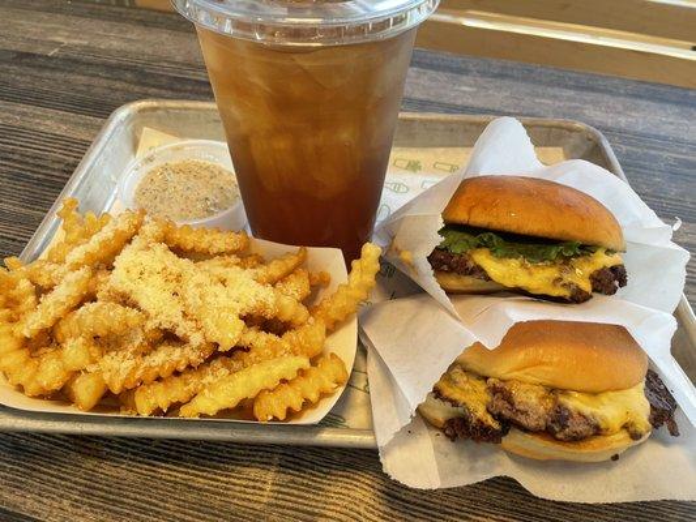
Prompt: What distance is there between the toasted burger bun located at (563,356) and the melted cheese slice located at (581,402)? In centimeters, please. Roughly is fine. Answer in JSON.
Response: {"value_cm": 2}

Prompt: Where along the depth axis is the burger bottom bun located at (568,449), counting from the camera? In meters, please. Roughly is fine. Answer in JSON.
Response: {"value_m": 0.44}

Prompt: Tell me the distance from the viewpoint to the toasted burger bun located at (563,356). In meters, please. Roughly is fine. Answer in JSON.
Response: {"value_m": 0.46}

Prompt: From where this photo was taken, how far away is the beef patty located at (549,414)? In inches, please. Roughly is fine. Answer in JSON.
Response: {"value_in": 18}

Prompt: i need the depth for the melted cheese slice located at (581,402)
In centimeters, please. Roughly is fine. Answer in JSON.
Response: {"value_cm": 46}

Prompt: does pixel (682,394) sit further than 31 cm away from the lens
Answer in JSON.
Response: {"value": true}

